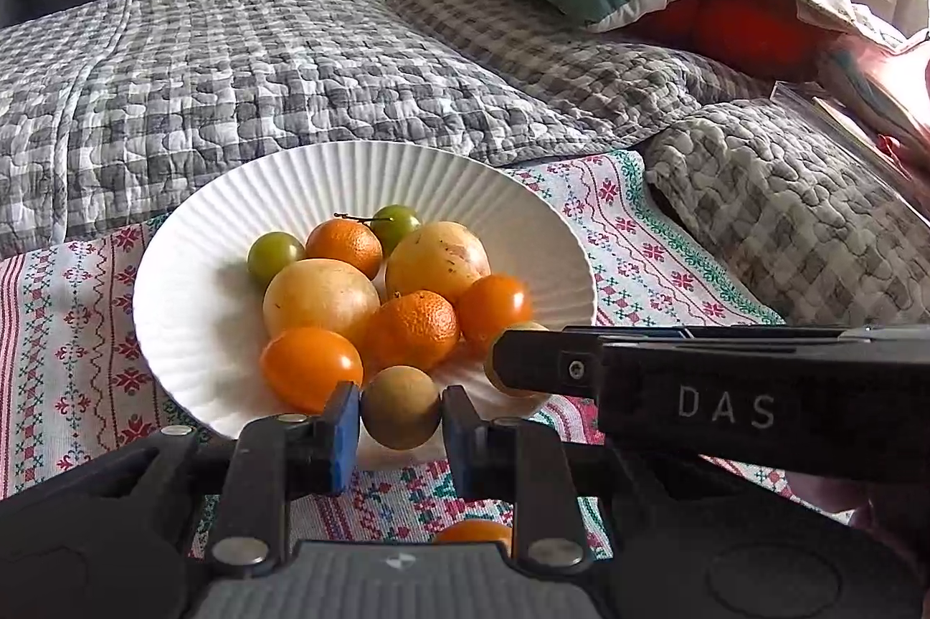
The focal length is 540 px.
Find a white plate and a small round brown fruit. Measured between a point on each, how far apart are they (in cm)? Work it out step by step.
White plate: at (198, 314), depth ~ 23.2 cm
Small round brown fruit: at (401, 398), depth ~ 14.4 cm
Difference across the image ~ 9.3 cm
Depth difference = 23.2 - 14.4 = 8.8 cm
Total distance = sqrt(difference across the image**2 + depth difference**2) = sqrt(9.3**2 + 8.8**2) = 12.8 cm
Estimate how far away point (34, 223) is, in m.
0.28
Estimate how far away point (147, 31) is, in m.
0.50
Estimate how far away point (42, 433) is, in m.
0.19
